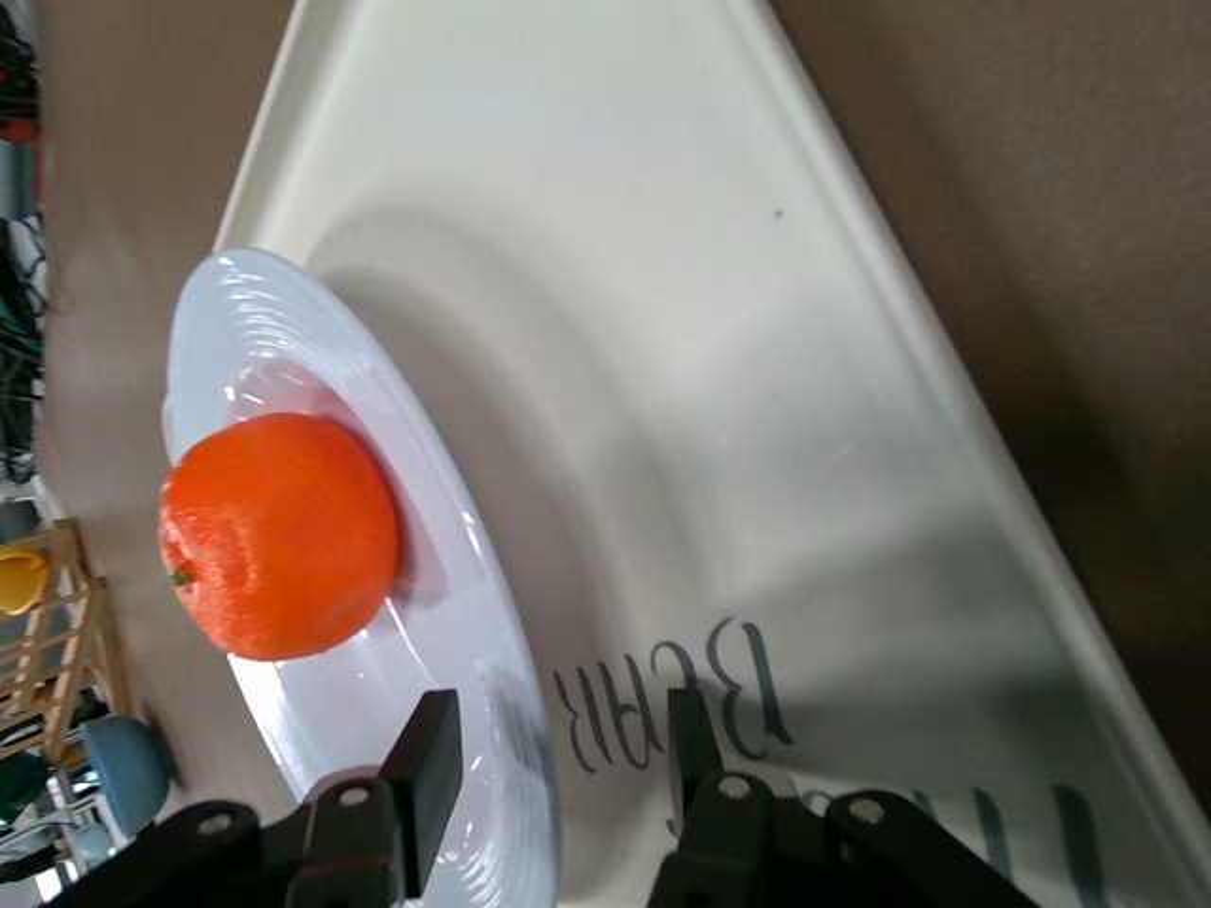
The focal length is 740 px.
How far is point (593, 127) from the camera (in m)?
0.14
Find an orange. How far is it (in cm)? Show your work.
Location: (279, 524)
Edges: (235, 424), (327, 648)
Size in the image = sqrt((327 - 235)^2 + (648 - 424)^2) = 242 px
Physical size: about 7.0 cm
Depth = focal length * physical size / size in the image = 740 * 7.0 / 242 = 21.4 cm
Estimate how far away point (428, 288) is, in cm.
19.5
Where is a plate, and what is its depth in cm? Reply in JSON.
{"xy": [267, 341], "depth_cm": 20.7}
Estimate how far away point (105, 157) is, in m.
0.38
